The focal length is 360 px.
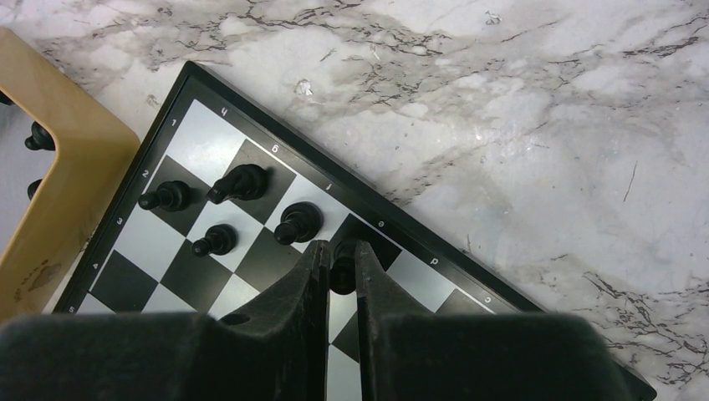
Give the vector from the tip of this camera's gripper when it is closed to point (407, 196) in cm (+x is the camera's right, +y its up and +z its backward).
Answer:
(3.2, 2.2, -4.0)

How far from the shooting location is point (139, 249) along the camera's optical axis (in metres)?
0.196

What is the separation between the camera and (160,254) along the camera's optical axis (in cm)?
19.5

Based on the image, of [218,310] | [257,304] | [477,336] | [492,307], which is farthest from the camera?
[218,310]

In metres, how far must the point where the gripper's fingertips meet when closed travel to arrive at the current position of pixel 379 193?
0.051

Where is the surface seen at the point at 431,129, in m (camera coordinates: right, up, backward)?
(0.038, 0.037, -0.183)

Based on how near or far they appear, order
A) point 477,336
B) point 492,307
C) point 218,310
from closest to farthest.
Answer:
1. point 477,336
2. point 492,307
3. point 218,310

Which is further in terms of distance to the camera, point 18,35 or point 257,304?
point 18,35

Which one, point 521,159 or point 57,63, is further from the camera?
point 57,63

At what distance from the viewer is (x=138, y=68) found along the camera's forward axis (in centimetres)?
19.8

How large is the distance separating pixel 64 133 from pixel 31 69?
0.185 feet

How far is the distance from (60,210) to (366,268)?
0.544 feet

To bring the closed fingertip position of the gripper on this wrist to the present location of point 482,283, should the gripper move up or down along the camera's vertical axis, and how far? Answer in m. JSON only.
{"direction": "down", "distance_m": 0.020}

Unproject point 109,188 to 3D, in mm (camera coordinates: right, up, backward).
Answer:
(-135, 8, -197)

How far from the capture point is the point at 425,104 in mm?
182

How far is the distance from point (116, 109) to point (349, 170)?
13.8 cm

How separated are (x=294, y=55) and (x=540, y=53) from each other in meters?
0.121

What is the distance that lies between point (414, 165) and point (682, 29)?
13.4cm

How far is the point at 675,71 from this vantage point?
0.165m

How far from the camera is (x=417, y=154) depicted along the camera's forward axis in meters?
0.186

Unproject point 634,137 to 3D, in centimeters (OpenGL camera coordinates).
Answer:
(13.3, 3.1, -17.1)

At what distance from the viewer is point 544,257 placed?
18.5cm

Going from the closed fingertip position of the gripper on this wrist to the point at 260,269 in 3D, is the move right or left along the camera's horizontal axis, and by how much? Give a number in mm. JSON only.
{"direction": "left", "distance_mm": 45}

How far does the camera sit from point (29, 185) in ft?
0.647

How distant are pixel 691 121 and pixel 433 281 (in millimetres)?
142

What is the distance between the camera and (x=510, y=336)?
32 mm

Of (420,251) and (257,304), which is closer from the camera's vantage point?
(257,304)
